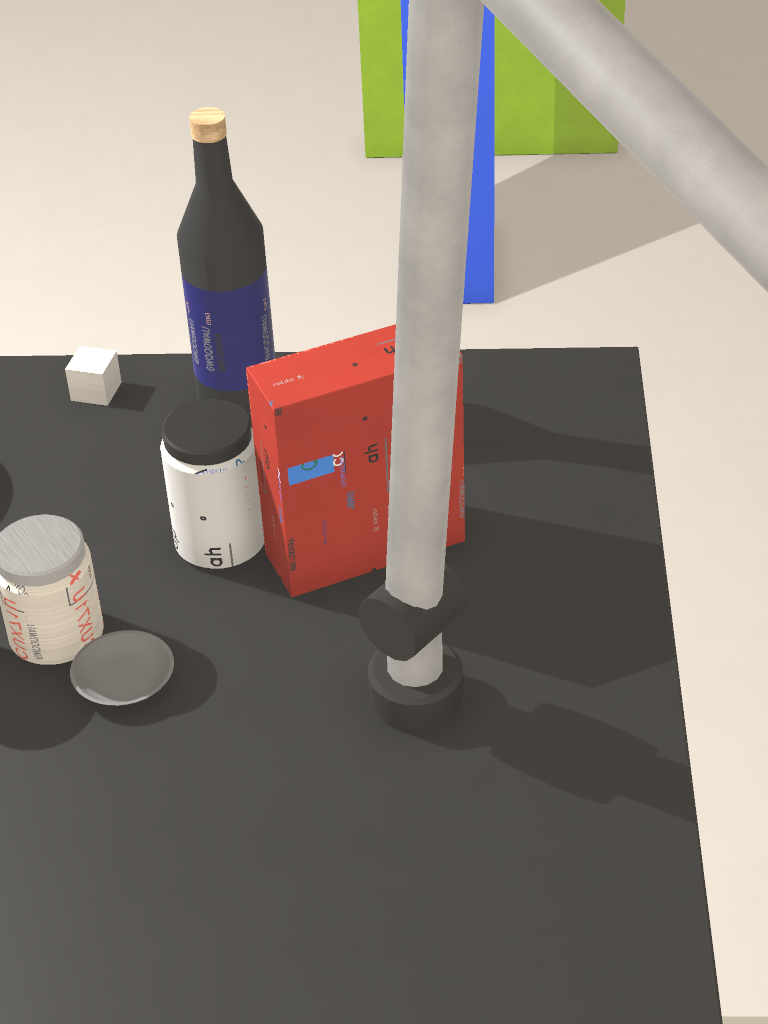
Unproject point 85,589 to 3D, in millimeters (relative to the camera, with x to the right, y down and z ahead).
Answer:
(-236, 61, 1511)

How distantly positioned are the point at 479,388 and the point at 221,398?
0.799 feet

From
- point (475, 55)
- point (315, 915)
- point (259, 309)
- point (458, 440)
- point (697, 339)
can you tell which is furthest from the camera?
point (697, 339)

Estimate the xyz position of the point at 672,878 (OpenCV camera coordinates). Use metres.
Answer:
(0.205, 0.261, 1.361)

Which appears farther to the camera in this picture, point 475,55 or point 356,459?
point 356,459

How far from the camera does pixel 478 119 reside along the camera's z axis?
3.162 metres

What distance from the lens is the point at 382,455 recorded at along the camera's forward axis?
153.6cm

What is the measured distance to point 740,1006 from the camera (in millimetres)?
2297

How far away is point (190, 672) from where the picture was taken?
1.532 m

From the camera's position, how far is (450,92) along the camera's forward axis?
3.608 ft

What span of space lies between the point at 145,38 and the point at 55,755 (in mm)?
3023

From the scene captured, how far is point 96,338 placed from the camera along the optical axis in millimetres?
3375

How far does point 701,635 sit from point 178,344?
1113 millimetres

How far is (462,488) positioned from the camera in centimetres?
159.6

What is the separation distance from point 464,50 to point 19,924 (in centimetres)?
68.6

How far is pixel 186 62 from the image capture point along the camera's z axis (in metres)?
4.127

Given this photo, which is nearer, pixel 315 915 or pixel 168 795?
pixel 315 915
